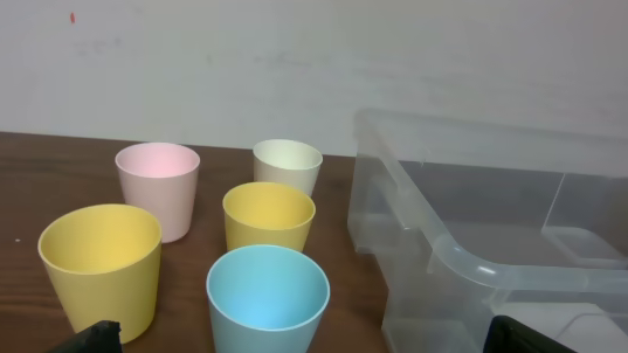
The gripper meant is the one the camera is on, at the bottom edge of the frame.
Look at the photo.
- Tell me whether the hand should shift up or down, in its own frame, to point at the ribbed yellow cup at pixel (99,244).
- Down
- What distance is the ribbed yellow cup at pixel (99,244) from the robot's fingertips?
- 24.6 centimetres
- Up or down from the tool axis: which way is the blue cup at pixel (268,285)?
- Down
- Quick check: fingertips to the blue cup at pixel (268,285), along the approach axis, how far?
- 15.2 centimetres
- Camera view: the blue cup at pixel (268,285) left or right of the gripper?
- Left
